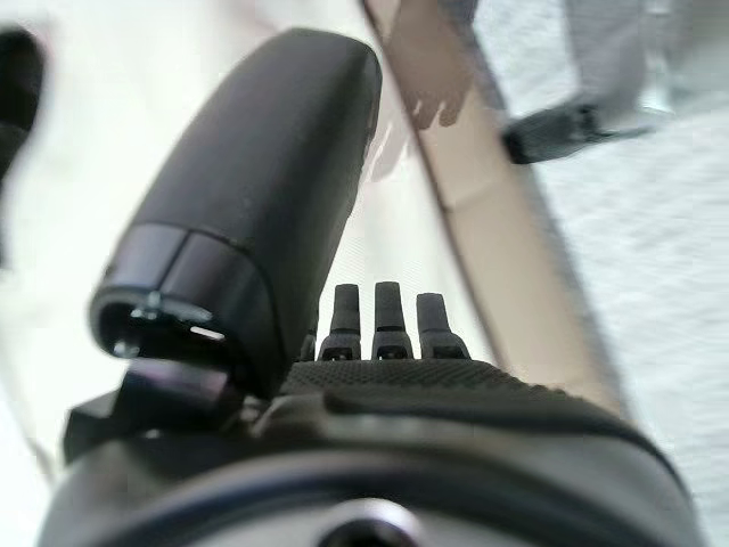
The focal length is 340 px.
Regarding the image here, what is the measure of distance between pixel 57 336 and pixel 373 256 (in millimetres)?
271

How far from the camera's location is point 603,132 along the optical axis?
467mm

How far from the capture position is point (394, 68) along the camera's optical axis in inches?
13.00

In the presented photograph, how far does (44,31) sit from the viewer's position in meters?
0.260

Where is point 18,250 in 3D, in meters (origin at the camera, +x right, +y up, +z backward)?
(-0.264, 0.017, -0.284)

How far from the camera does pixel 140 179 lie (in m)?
0.249

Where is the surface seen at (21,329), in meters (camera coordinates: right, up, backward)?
(-0.269, -0.051, -0.292)

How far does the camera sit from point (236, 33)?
0.789ft

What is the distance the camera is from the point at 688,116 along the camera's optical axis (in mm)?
442

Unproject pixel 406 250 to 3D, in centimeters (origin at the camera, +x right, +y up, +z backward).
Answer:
(5.3, 1.6, -26.6)

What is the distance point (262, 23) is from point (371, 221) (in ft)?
0.536

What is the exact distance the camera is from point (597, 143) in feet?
1.581

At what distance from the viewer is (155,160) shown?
0.802 ft

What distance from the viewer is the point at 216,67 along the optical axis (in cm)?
23.5
